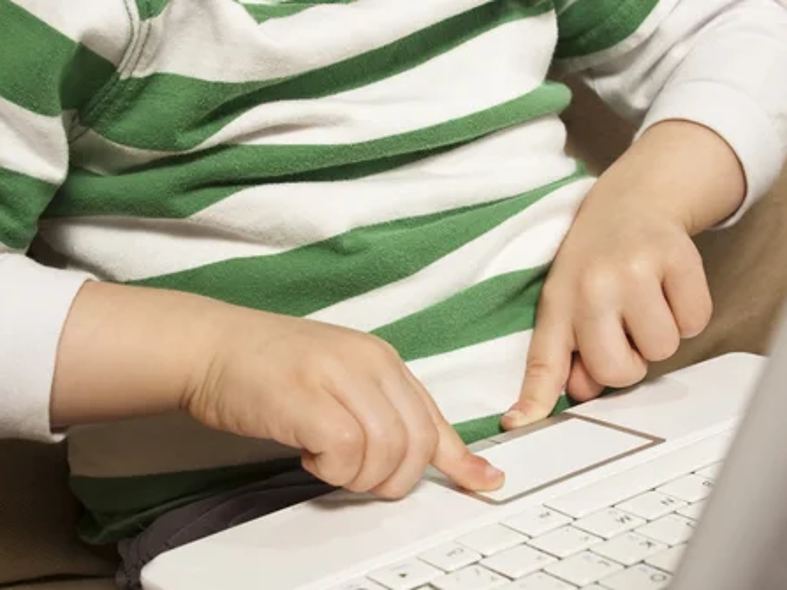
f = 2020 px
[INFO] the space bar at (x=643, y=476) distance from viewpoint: 666mm
